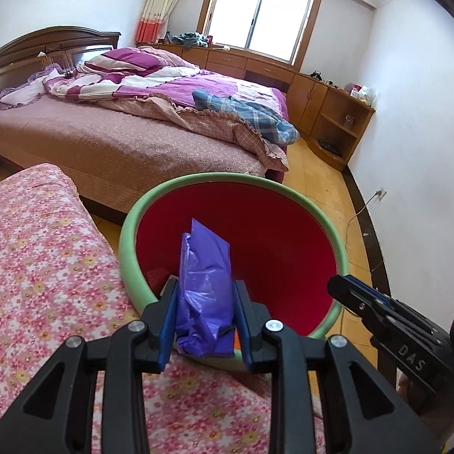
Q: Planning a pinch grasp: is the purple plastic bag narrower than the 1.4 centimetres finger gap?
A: No.
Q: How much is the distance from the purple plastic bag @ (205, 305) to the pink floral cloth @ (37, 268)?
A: Around 18.1 centimetres.
